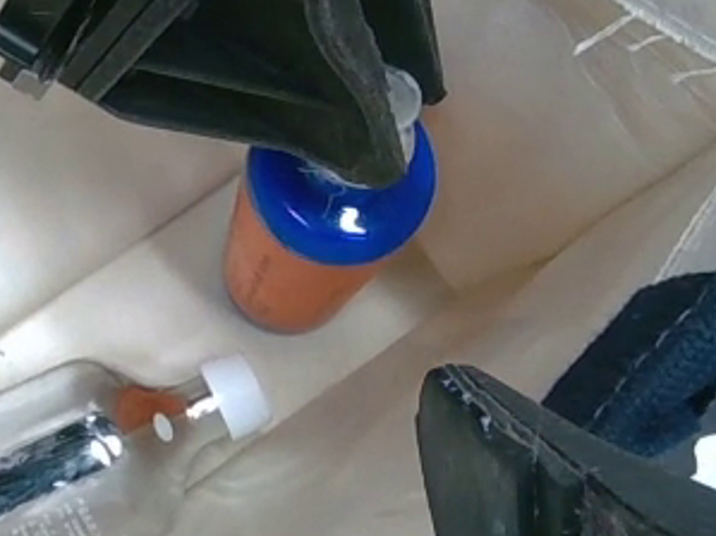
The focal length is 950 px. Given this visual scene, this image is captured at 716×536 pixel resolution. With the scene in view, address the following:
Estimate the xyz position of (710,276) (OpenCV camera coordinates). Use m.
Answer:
(0.055, 0.001, 0.160)

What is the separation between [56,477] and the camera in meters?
0.303

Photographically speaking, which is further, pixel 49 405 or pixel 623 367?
pixel 49 405

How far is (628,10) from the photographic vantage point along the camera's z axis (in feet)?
0.682

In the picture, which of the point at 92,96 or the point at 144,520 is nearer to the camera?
the point at 92,96

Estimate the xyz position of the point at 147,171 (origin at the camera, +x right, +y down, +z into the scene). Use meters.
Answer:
(-0.084, -0.039, 0.370)

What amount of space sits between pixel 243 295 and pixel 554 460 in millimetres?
267

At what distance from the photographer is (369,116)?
0.212 m

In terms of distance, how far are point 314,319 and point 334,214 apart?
105 millimetres

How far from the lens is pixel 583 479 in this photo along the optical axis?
0.323 feet

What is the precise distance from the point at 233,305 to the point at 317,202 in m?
0.138

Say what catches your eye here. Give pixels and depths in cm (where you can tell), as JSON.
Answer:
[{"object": "bag", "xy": [142, 254], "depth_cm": 38.7}, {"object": "clear white-capped bottle", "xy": [58, 494]}]

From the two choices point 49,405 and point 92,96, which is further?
point 49,405

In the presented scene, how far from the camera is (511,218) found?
33.1 cm

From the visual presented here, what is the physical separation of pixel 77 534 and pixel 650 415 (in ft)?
0.706

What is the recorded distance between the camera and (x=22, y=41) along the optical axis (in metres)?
0.177

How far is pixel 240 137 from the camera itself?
216 millimetres

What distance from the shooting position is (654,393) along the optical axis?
0.493 ft
